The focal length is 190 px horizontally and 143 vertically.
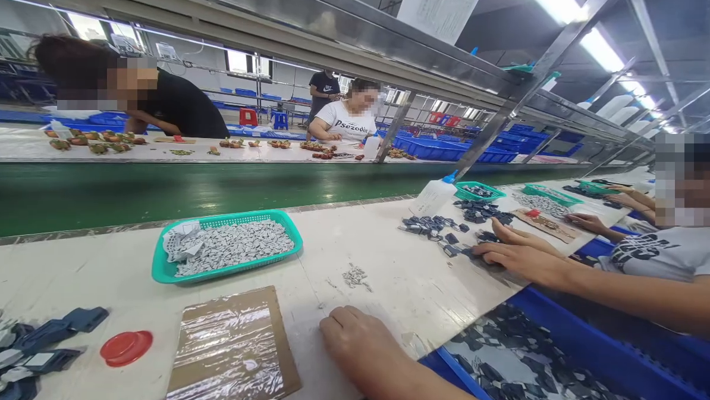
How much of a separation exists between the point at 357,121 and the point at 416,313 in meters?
1.504

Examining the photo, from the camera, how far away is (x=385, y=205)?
646mm

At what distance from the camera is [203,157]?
27.27 inches

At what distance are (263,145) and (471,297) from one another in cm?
114.6

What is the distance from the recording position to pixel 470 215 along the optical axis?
0.702 m

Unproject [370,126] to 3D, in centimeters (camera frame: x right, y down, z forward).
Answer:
(11.9, -77.7, 151.3)

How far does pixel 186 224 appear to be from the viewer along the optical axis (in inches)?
12.07

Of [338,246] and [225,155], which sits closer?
[338,246]

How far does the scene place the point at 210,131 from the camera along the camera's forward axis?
951 mm

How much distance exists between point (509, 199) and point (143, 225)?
1368 mm

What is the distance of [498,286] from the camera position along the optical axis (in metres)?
0.445

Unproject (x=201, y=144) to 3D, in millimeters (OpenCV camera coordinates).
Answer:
(-732, -352, 801)

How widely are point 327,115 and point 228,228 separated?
4.316ft

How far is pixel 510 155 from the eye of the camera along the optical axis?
2.162m

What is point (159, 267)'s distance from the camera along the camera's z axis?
0.761ft

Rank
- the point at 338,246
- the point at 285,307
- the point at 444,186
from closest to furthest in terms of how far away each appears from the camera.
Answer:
the point at 285,307 < the point at 338,246 < the point at 444,186

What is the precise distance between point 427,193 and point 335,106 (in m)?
1.190

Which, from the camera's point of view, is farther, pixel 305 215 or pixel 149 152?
pixel 149 152

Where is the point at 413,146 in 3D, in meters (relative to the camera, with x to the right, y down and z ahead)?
(0.432, -0.533, 1.477)

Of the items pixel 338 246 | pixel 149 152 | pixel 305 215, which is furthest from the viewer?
pixel 149 152

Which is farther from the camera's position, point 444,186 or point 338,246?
point 444,186

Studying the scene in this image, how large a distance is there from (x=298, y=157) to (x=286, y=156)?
0.201 ft

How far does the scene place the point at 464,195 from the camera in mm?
829
